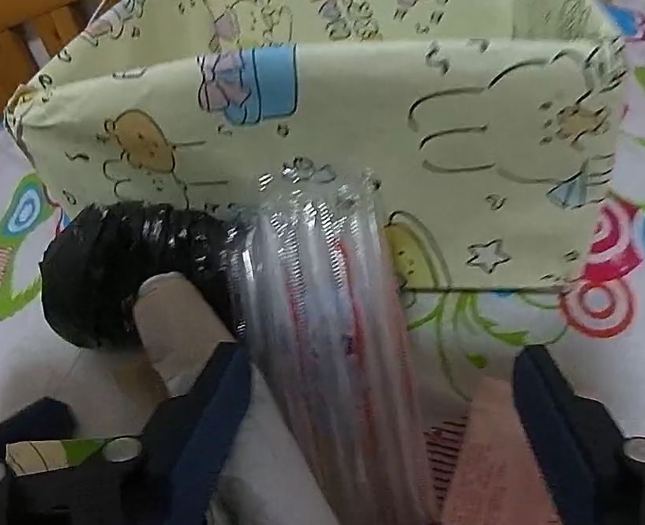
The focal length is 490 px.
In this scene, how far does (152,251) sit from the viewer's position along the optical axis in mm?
147

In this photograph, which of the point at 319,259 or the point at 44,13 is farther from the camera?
the point at 44,13

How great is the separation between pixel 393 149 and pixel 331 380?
2.41 inches

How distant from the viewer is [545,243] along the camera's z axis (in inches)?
5.62

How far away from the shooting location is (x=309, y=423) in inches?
4.62

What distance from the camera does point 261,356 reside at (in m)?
0.127

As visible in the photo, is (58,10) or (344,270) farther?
(58,10)

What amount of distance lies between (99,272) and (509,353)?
0.445 feet

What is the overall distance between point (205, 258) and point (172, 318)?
2.3cm

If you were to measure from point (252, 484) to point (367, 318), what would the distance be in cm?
4.9

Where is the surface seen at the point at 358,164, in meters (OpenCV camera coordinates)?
(0.009, -0.027, 0.131)

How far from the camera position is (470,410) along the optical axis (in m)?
0.143

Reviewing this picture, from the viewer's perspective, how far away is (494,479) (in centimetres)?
12.2

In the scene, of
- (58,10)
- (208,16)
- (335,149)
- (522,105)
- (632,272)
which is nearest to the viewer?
(522,105)

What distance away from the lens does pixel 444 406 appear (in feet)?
0.487

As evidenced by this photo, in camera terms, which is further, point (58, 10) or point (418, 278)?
point (58, 10)

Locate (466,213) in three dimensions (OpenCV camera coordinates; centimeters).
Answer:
(4.2, -1.4, 13.9)

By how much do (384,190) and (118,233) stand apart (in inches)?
3.25

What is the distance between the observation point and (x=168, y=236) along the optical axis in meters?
0.148

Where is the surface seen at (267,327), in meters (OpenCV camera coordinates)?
(-0.015, 0.017, 0.127)

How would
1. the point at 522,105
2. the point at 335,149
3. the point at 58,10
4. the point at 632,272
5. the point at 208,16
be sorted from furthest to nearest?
the point at 58,10 > the point at 208,16 > the point at 632,272 > the point at 335,149 > the point at 522,105

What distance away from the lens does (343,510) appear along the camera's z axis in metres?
0.113

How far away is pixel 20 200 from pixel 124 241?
0.206 m
